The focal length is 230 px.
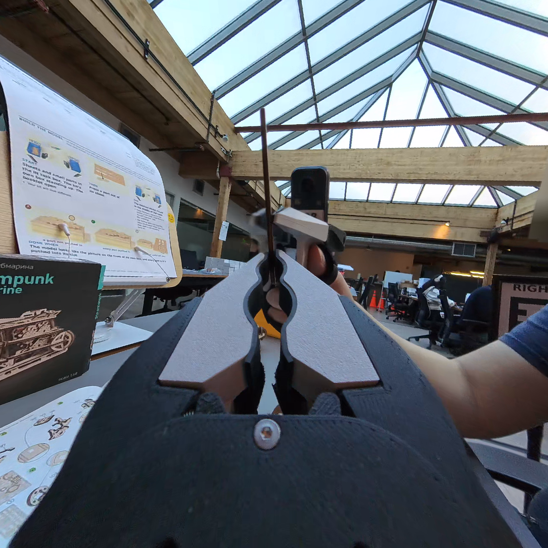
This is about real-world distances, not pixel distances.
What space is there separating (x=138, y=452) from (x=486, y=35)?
6649 mm

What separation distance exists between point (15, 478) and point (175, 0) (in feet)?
16.178

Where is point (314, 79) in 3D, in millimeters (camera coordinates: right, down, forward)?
(847, -4029, 4755)

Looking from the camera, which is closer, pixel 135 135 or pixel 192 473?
pixel 192 473

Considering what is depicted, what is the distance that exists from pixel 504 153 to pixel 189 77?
17.136 feet

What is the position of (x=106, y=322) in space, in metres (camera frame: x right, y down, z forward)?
(-0.391, 0.112, 0.537)

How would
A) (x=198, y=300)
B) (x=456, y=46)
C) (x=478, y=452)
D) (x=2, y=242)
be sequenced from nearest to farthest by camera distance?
(x=198, y=300) < (x=2, y=242) < (x=478, y=452) < (x=456, y=46)

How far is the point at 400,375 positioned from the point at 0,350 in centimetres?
38.8

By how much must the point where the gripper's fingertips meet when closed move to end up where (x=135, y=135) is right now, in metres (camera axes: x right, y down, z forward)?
(-2.592, -2.579, 4.158)

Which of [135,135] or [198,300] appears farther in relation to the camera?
[135,135]

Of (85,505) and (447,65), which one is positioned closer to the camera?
(85,505)

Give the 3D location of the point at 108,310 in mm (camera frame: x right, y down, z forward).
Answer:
(-2428, 531, 3381)

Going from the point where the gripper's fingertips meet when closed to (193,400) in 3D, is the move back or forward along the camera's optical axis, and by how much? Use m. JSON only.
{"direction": "back", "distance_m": 0.092}

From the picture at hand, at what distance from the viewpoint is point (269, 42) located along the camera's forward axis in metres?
3.920

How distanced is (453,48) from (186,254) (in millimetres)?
6179

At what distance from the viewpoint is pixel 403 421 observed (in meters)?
0.056

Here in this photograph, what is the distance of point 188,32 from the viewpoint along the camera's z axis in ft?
11.393

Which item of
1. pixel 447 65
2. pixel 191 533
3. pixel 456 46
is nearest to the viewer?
pixel 191 533

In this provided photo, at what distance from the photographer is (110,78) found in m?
3.424

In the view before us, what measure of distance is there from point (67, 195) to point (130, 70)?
3.776 metres

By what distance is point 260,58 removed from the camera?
4.123 metres

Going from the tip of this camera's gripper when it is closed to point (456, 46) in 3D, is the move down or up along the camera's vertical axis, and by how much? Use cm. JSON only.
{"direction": "up", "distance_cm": 414.3}

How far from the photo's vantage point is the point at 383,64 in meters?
4.677

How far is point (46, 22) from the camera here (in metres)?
2.679

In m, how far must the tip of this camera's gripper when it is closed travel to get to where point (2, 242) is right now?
0.381

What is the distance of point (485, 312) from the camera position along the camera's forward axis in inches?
91.78

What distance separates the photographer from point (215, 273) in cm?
317.6
